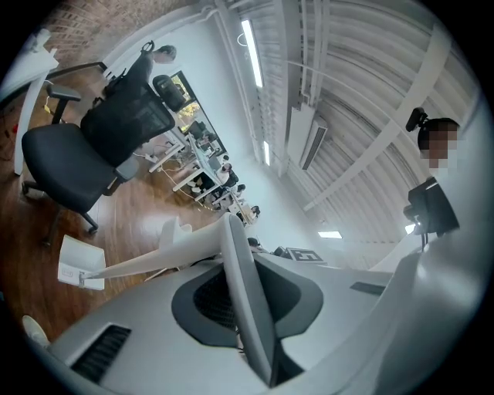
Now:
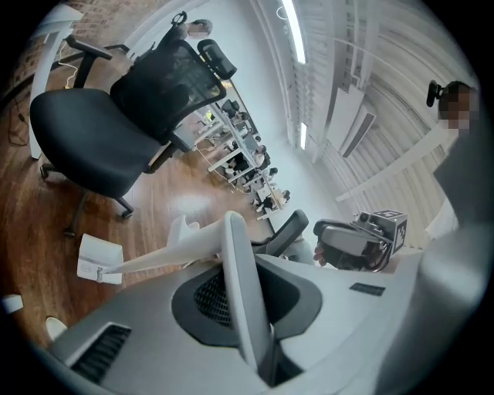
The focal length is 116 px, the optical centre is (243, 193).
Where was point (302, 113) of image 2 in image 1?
[267, 132]
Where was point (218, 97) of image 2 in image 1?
[168, 127]
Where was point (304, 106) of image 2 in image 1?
[267, 126]
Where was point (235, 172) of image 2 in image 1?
[203, 190]
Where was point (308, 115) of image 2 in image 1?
[271, 133]
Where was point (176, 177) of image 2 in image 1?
[138, 198]
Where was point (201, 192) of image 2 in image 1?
[163, 211]
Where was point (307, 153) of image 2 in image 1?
[273, 168]
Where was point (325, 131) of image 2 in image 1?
[285, 148]
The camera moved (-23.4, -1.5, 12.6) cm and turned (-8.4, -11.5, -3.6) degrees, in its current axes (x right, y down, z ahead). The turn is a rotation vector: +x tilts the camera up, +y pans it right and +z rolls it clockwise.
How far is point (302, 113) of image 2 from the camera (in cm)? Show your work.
Match in image 1: (267, 132)
Lens distortion: too large to triangulate
Depth ≈ 327.0 cm
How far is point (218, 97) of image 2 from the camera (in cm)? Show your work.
Match in image 1: (168, 127)
Lens distortion: too large to triangulate
Depth ≈ 63.1 cm
